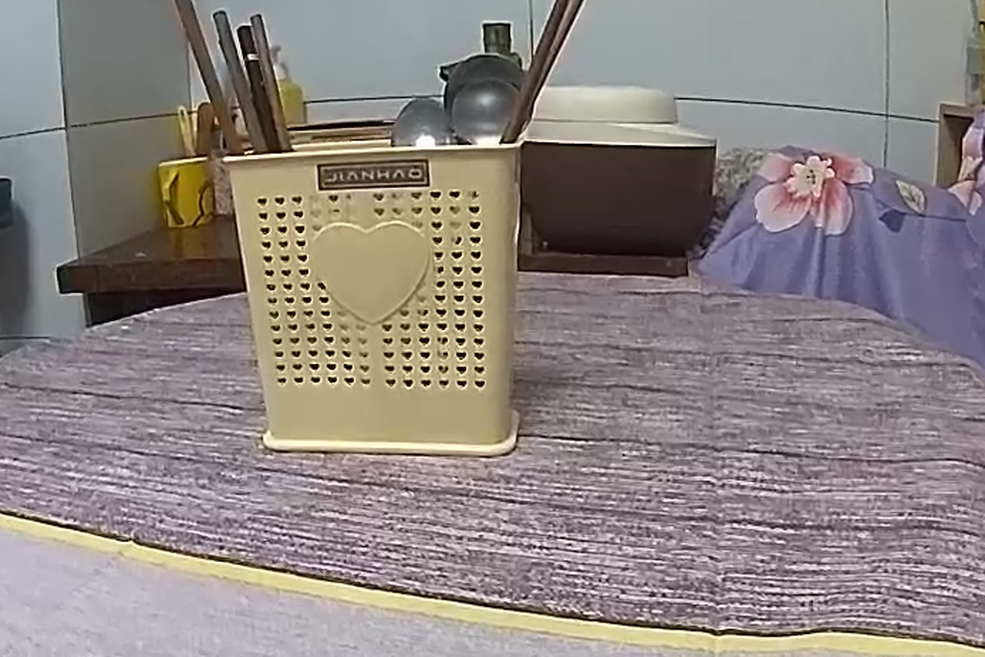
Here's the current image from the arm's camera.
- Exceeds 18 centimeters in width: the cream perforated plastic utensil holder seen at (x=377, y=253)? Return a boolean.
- False
